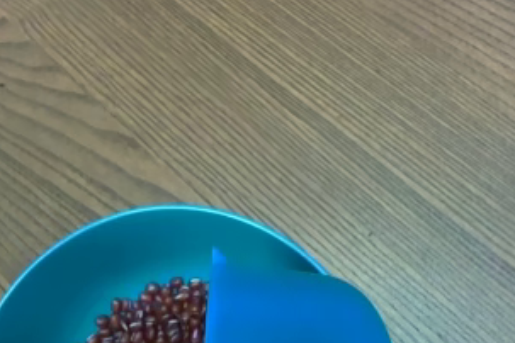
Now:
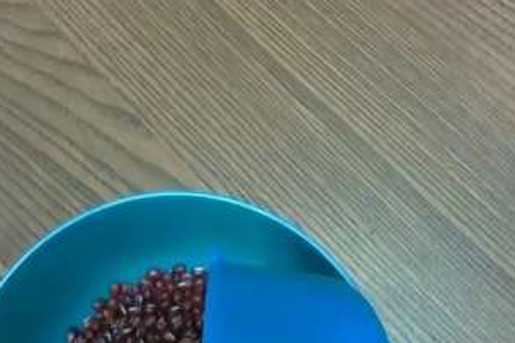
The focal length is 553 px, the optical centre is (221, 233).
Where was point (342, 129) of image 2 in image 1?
[335, 135]
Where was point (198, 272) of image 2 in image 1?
[194, 284]
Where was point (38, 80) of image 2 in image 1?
[40, 113]
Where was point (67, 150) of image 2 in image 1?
[70, 176]
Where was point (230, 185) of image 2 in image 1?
[227, 199]
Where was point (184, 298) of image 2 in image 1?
[182, 309]
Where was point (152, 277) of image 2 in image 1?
[150, 292]
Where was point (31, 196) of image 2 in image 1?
[39, 222]
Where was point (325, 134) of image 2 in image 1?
[318, 142]
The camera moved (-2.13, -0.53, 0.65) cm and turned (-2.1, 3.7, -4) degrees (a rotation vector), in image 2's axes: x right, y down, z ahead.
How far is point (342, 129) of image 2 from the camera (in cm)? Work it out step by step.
In image 1: (335, 135)
Lens distortion: small
Corrected for the turn = (335, 135) rotated by (2.1, -3.7, 4) degrees = (306, 122)
Disparity in x = 306 − 342 = -36 px
Pixels from centre = 306 − 221 = 85 px
Depth = (focal length × move right − pixels from centre × move ahead) ÷ disparity = (553 × (-2.13) − 85 × 0.65) ÷ (-36) = (-1177.89 − 55.25) ÷ (-36) = -1233.14 ÷ (-36) = 34.3 cm
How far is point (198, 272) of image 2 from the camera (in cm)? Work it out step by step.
In image 1: (194, 284)
Lens distortion: small
Corrected for the turn = (194, 284) rotated by (2.1, -3.7, 4) degrees = (155, 261)
Disparity in x = 155 − 198 = -43 px
Pixels from centre = 155 − 221 = -66 px
Depth = (focal length × move right − pixels from centre × move ahead) ÷ disparity = (553 × (-2.13) − (-66) × 0.65) ÷ (-43) = (-1177.89 − (-42.9)) ÷ (-43) = -1134.99 ÷ (-43) = 26.4 cm
